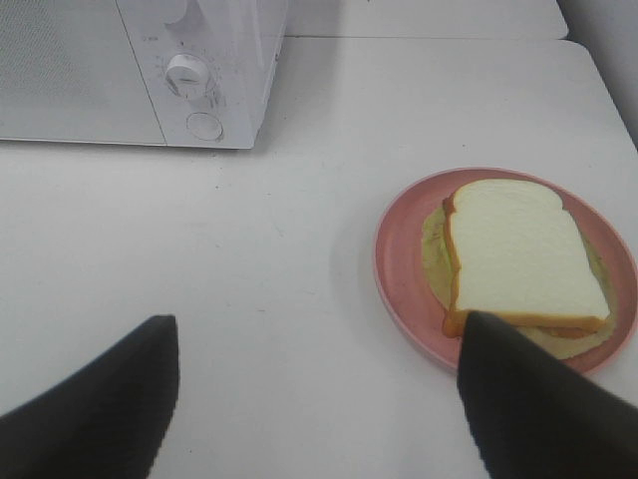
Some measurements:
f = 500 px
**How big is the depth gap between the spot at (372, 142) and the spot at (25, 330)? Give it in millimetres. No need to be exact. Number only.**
135

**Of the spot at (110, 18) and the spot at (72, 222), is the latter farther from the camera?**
Yes

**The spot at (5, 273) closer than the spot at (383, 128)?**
Yes

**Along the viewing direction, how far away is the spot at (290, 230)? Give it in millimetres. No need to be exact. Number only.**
469

